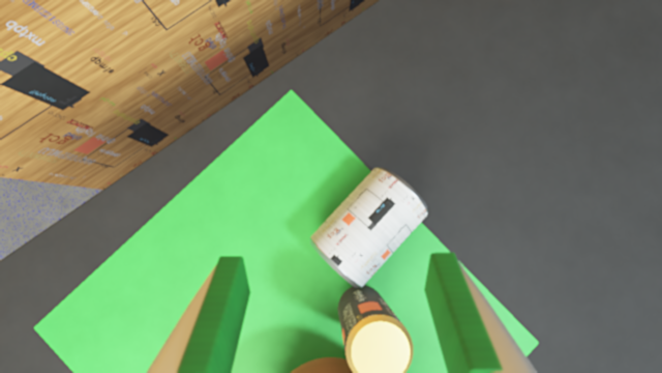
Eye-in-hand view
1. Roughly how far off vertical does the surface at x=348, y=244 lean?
79°.
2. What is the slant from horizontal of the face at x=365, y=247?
12°.
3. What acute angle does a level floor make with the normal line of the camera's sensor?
85°.
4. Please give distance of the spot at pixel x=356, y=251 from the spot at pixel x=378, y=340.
3 inches.
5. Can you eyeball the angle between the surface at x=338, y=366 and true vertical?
6°.
